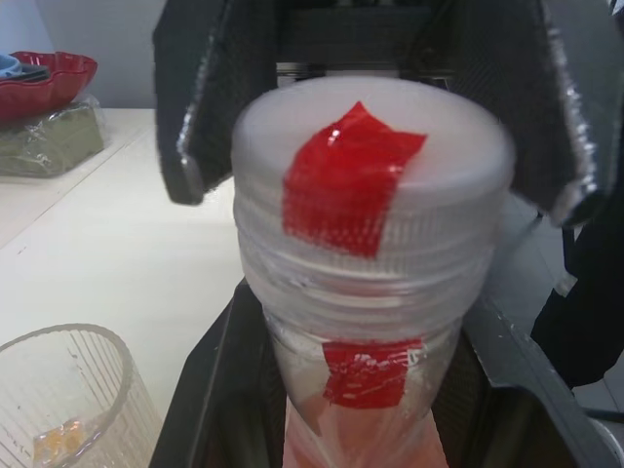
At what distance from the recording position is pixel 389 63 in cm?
8.6

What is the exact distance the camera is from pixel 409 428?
0.064 m

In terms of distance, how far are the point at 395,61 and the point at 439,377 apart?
66mm

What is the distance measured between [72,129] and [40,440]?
0.430 meters

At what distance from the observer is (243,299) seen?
6.7 centimetres

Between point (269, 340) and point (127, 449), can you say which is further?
point (127, 449)

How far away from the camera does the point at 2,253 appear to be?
0.346 meters

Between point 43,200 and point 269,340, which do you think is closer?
point 269,340

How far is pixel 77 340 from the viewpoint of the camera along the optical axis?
15.6 centimetres

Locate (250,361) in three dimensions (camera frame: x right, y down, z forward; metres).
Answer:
(-0.010, 0.019, 0.058)

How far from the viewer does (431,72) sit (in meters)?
0.084

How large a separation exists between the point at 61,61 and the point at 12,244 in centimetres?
33.0

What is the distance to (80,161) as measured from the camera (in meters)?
0.492

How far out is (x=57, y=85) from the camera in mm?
451

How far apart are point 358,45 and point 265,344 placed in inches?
2.58

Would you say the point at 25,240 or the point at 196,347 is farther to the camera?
the point at 25,240

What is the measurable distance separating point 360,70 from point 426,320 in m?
0.061

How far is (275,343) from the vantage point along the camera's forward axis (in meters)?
0.061

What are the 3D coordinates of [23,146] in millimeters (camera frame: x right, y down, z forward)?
(-330, -99, 432)

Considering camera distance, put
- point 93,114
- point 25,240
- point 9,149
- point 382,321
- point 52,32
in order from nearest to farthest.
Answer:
point 382,321
point 25,240
point 9,149
point 93,114
point 52,32

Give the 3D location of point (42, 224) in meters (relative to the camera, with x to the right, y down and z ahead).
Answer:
(-0.273, -0.009, 0.382)

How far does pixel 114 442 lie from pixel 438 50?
0.155 meters

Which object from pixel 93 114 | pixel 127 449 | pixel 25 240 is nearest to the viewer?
pixel 127 449
